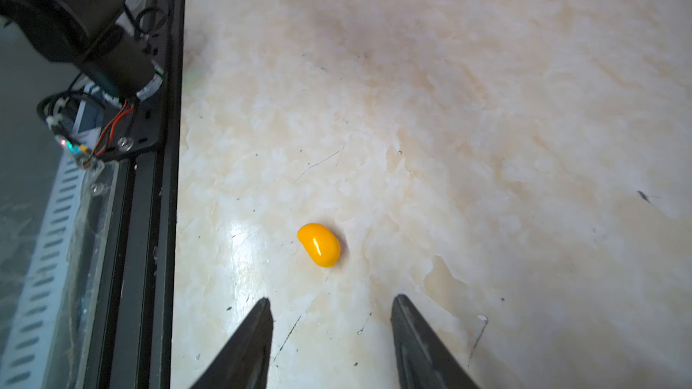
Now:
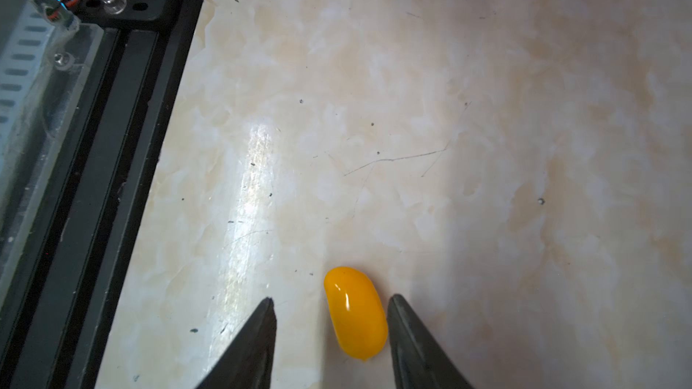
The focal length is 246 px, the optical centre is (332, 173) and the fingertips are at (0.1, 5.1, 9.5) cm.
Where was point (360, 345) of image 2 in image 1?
[327, 258]
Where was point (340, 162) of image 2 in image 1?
[289, 177]
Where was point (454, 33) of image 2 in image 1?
[329, 91]
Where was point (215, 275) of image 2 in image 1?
[233, 270]
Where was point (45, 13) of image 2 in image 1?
[82, 164]
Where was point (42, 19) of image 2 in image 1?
[77, 170]
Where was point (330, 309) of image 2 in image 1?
[306, 249]
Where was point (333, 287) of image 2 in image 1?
[305, 238]
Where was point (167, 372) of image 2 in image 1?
[219, 341]
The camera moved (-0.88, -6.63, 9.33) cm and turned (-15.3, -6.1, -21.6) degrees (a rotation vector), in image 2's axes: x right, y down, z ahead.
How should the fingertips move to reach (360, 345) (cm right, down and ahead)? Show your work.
In image 1: (327, 258)
Lens distortion: small
Corrected for the turn = (327, 258) rotated by (15.3, 6.1, 21.6) degrees = (335, 188)
Disparity in y = 188 − 345 = -157 px
Pixels from centre = 188 − 173 = 15 px
Depth = (focal length × move down − pixels from centre × move ahead) / disparity = (246 × (-6.63) − 15 × 9.33) / (-157) = (-1630.98 − 139.95) / (-157) = -1770.93 / (-157) = 11.3 cm
Right of the camera ≈ 1.3 cm
Down from the camera ≈ 7.4 cm
Offset = (right, down, depth) − fingertips = (1.3, 7.4, 11.3) − (0.1, 5.1, 9.5) = (1.2, 2.3, 1.8) cm
Between the fingers? no
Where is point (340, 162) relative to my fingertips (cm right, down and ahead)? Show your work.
In image 1: (289, 177)
Lens distortion: small
Corrected for the turn = (289, 177) rotated by (15.3, 6.1, 21.6) degrees = (328, 100)
Disparity in y = 100 − 162 = -62 px
Pixels from centre = 100 − 173 = -73 px
Depth = (focal length × move down − pixels from centre × move ahead) / disparity = (246 × (-6.63) − (-73) × 9.33) / (-62) = (-1630.98 − (-681.09)) / (-62) = -949.89 / (-62) = 15.3 cm
Right of the camera = (x − centre x) × depth / focal length = (340 − 332) × 15.3 / 246 = 0.5 cm
Down from the camera = (y − centre y) × depth / focal length = (162 − 173) × 15.3 / 246 = -0.7 cm
Offset = (right, down, depth) − fingertips = (0.5, -0.7, 15.3) − (0.1, 5.1, 9.5) = (0.4, -5.8, 5.8) cm
Between the fingers? no
